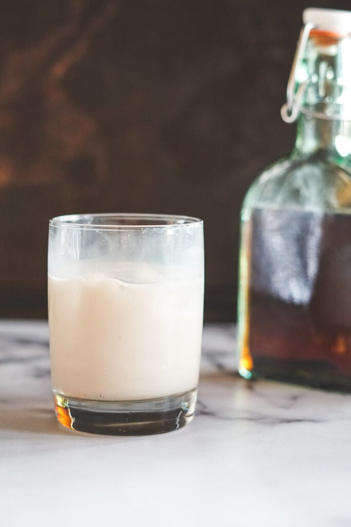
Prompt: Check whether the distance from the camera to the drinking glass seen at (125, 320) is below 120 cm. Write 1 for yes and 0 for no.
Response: 1

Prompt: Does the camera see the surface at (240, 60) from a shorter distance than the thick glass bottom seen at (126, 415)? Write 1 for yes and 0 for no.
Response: 0

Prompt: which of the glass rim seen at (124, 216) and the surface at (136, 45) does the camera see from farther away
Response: The farther one is the surface at (136, 45).

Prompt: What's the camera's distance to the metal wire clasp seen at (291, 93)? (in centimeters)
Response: I'd estimate 60.1 cm.

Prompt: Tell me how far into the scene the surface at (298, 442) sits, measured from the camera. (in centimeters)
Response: 51.0 cm from the camera.

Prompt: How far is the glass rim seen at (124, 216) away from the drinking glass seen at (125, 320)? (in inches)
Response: Just about 2.9 in.

